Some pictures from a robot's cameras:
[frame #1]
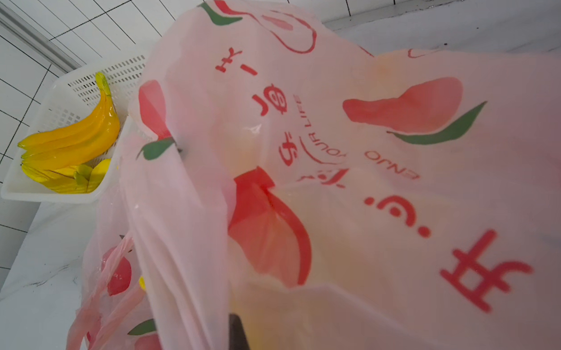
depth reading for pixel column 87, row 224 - 19.7 inches
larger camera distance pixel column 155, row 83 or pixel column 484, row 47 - Pixel column 484, row 47
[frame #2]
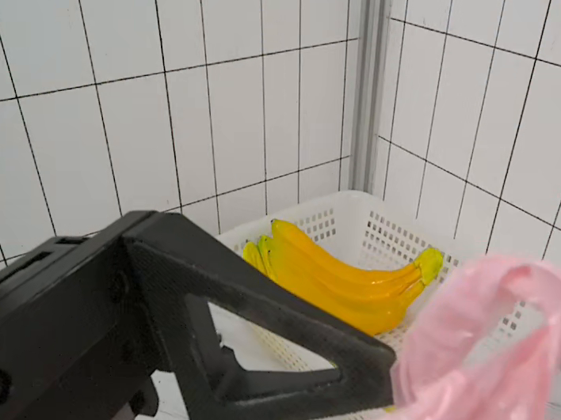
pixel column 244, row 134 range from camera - 30.4 inches
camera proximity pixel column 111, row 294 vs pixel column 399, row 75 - Pixel column 111, row 294
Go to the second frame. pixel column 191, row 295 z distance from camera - 5.6 inches
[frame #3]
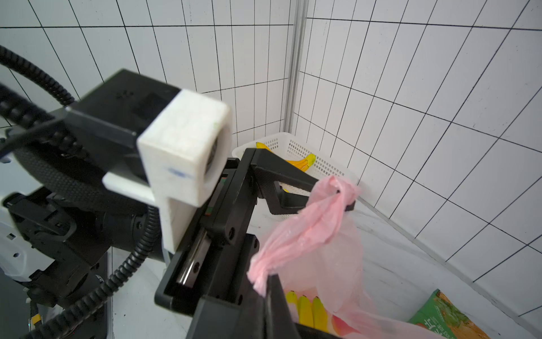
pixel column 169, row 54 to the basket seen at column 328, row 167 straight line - 24.2 inches
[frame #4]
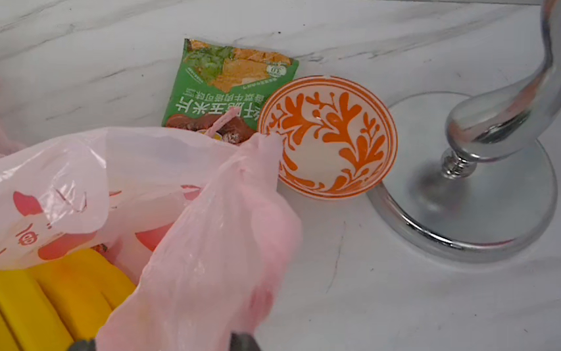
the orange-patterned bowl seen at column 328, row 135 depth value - 17.9 inches
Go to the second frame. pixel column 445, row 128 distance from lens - 29.5 inches
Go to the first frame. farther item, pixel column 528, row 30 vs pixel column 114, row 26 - Pixel column 114, row 26
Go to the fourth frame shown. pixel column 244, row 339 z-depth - 3.8 inches
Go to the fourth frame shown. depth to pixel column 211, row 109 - 17.5 inches
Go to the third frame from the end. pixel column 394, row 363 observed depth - 4.7 inches
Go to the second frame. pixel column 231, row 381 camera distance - 6.1 inches
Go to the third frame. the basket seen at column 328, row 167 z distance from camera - 28.3 inches
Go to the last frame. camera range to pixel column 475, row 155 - 15.7 inches
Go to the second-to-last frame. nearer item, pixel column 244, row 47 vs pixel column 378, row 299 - Pixel column 378, row 299
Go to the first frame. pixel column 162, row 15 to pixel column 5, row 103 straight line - 17.0 inches
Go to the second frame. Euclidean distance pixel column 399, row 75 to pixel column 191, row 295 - 28.5 inches
